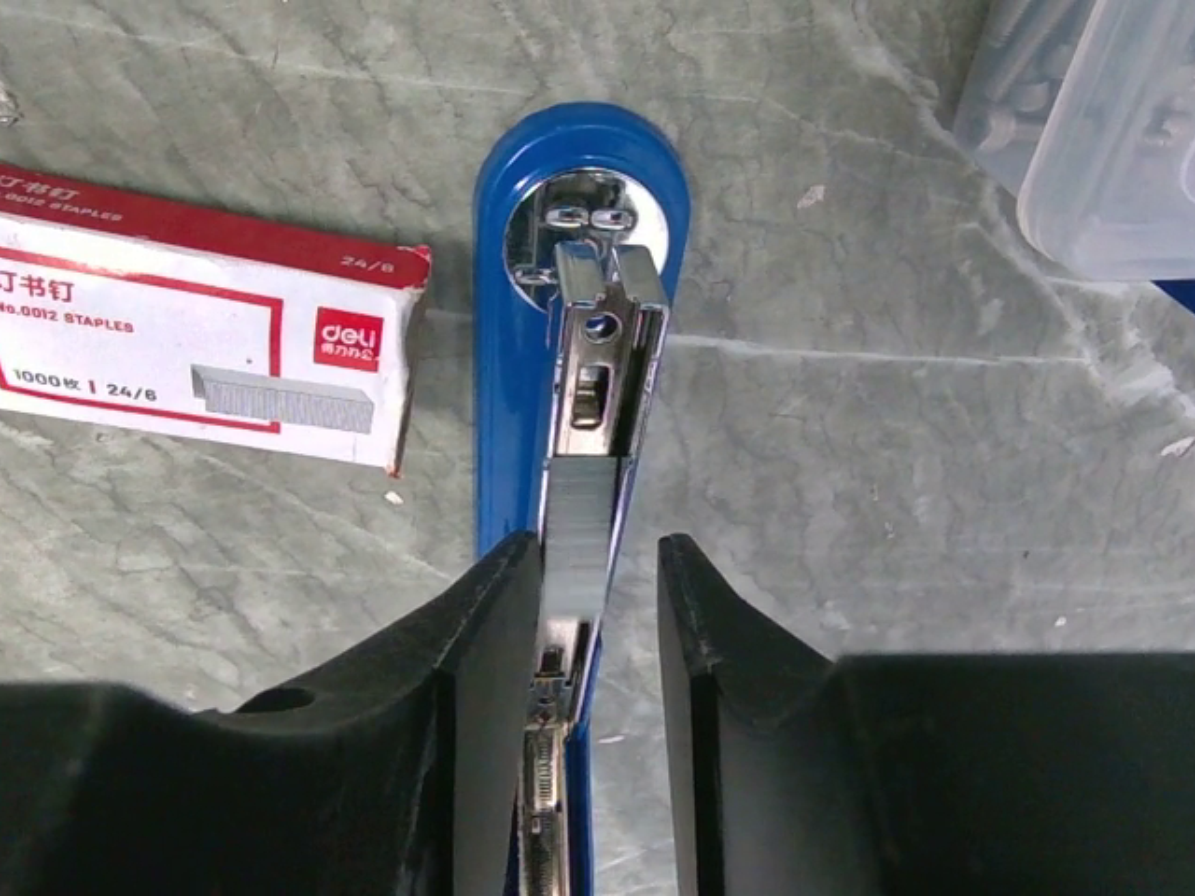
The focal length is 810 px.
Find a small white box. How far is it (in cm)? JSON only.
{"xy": [168, 318], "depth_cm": 12.2}
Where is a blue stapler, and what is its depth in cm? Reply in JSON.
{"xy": [499, 374], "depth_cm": 15.4}
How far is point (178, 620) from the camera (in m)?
0.19
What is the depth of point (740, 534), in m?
0.21
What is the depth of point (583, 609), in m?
0.17
